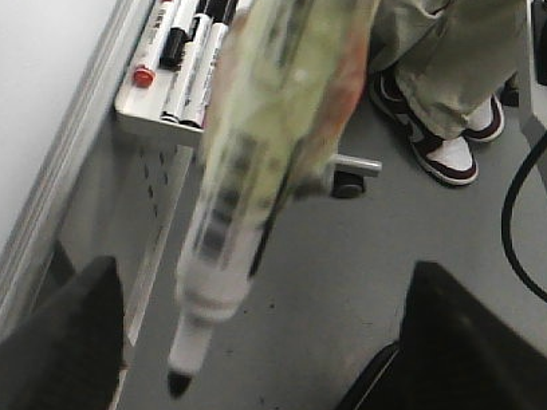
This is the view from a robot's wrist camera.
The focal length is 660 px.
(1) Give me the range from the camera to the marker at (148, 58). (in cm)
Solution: It's roughly 52.4 cm from the lens.
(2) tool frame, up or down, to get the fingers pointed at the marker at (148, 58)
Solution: Shift down.
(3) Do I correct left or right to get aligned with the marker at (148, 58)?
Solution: Left, as far as I can tell.
